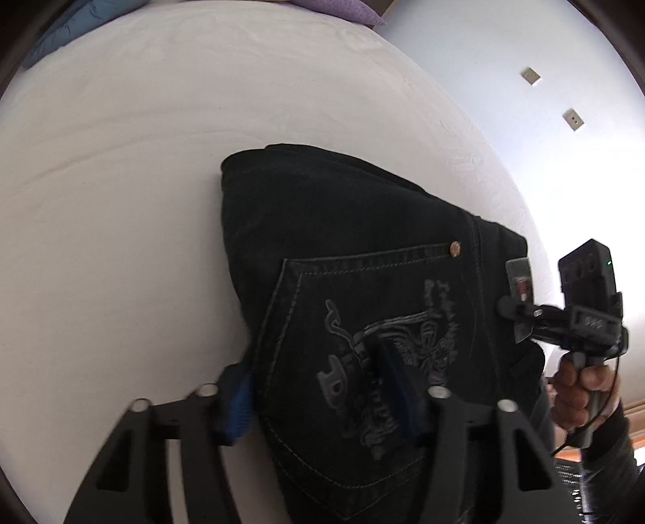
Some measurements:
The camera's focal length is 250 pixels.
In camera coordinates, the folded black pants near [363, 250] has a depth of 5.2 in.
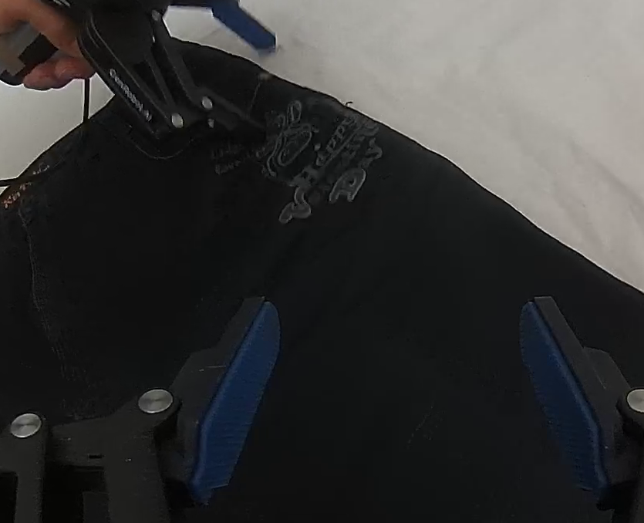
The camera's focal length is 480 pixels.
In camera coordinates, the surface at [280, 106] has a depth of 10.5 in.
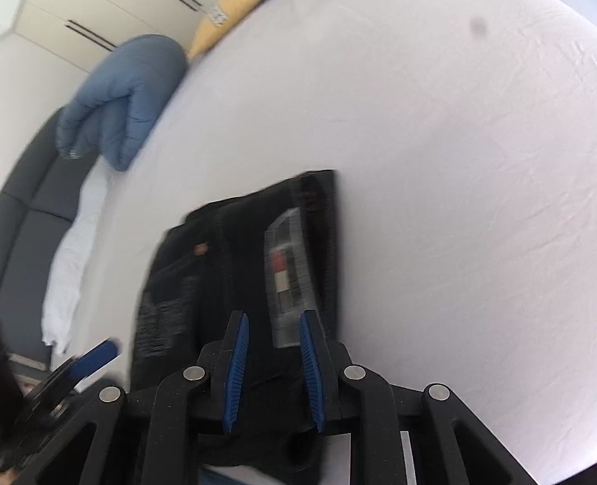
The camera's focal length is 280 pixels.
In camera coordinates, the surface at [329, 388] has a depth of 3.0 in.
